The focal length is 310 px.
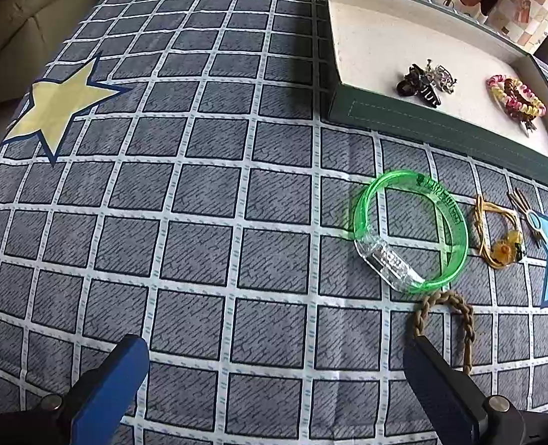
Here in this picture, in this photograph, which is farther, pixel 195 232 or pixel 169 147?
pixel 169 147

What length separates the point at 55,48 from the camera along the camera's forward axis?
23.5 centimetres

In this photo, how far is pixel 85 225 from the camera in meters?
0.166

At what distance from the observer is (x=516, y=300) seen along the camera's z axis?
0.165m

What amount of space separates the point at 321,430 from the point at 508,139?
0.769ft

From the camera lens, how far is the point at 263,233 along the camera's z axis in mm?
171

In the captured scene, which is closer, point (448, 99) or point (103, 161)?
point (103, 161)

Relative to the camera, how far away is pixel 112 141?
191 mm

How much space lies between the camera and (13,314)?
0.139 metres

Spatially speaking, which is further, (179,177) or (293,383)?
(179,177)

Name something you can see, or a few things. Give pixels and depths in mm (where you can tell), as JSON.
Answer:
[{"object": "beige hair clip", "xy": [529, 216], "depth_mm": 192}, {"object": "yellow star", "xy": [59, 105], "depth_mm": 205}, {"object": "brown braided bracelet", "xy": [446, 324]}, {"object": "green bangle", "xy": [411, 231]}, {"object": "green tray", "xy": [446, 135], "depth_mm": 195}, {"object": "black clip", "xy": [416, 85], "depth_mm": 210}]

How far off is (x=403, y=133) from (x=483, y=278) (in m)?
0.117

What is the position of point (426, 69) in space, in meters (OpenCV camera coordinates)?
(0.144, -0.149, 0.242)

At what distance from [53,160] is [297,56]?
212 millimetres

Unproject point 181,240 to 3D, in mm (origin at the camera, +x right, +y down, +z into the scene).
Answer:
(-52, 10, 167)

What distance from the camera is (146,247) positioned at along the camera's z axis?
0.164 meters

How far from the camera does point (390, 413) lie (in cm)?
13.5

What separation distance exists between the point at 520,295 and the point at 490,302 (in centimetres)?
3.6
